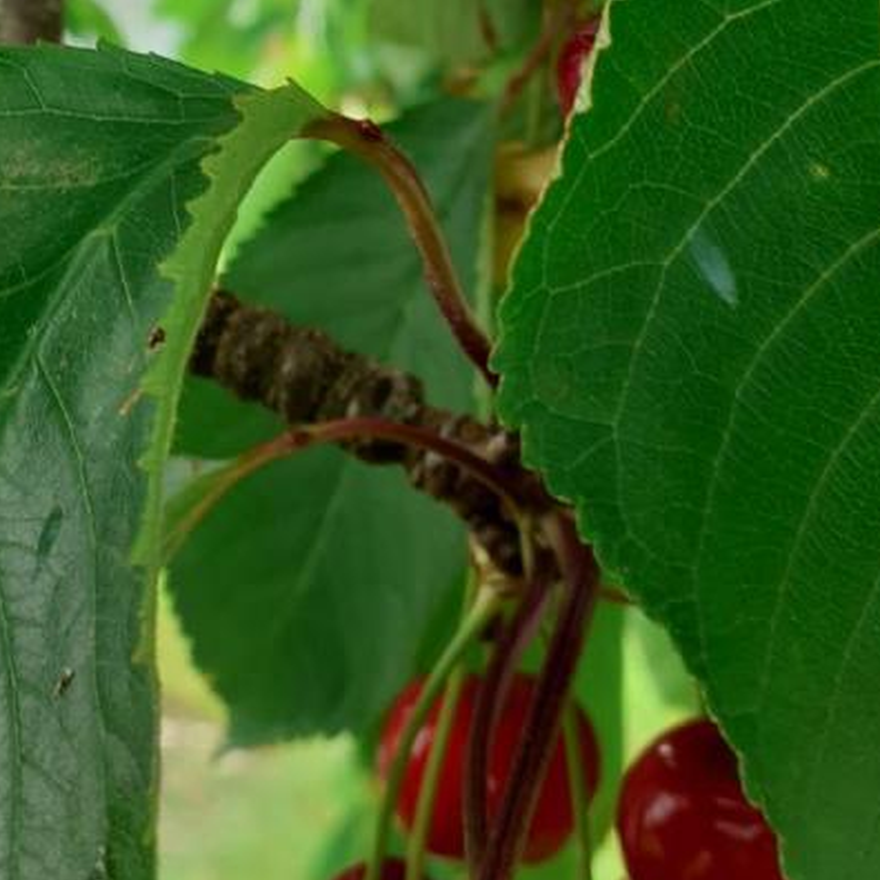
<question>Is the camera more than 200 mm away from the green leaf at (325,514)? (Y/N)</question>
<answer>Y</answer>
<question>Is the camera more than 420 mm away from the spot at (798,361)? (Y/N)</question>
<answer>N</answer>
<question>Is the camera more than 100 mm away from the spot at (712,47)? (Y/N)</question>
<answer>Y</answer>
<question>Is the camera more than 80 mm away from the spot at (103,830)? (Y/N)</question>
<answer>Y</answer>
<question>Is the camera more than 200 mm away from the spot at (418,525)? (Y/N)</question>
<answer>Y</answer>
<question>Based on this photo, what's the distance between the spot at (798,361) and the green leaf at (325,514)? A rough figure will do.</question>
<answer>about 126 mm</answer>
